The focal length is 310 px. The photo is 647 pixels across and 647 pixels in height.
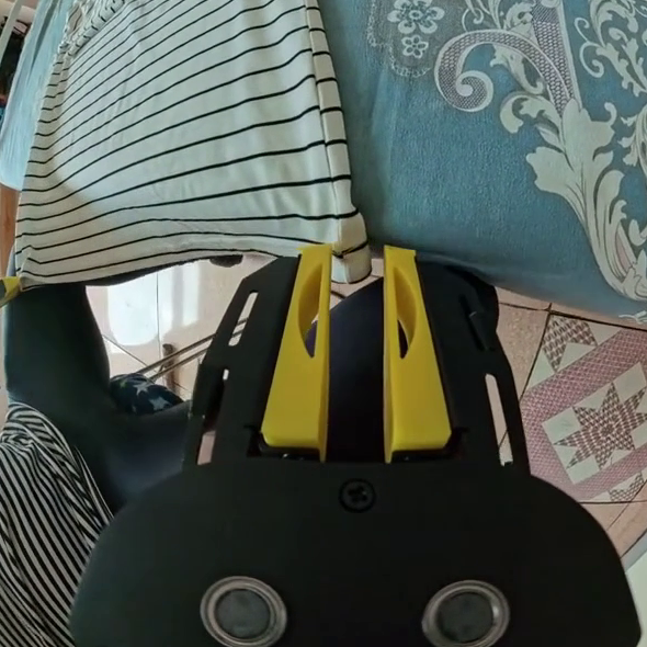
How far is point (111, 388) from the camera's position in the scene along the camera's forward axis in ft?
1.512

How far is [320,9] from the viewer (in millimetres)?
185

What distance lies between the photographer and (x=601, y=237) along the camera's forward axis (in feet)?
0.513

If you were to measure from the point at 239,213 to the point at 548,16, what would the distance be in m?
0.326

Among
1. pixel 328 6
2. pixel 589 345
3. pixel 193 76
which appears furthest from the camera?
pixel 589 345

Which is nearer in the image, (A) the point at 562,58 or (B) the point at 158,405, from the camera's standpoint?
(A) the point at 562,58

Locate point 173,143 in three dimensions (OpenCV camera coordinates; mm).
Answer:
(-169, -184, 275)

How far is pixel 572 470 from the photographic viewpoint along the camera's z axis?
2.796 feet

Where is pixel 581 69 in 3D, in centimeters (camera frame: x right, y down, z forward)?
(19.2, -18.0, 12.1)

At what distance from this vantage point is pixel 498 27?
0.138m

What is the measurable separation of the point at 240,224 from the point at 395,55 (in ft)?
0.659

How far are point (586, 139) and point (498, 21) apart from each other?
0.122m

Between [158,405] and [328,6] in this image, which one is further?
[158,405]

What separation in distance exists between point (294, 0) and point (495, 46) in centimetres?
19.0

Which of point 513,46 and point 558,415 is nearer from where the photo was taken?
point 513,46

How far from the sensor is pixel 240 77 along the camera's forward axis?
0.738 ft

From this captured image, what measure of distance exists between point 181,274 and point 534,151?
1.344 meters

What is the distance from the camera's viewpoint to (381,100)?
0.625 ft

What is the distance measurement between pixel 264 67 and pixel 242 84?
27 mm

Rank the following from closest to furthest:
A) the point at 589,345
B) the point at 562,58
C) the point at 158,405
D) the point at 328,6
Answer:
the point at 562,58
the point at 328,6
the point at 158,405
the point at 589,345

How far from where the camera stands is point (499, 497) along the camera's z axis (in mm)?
48

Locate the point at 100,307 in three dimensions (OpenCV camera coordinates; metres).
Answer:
(-1.385, -0.033, 1.662)

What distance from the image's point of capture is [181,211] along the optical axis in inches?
11.66
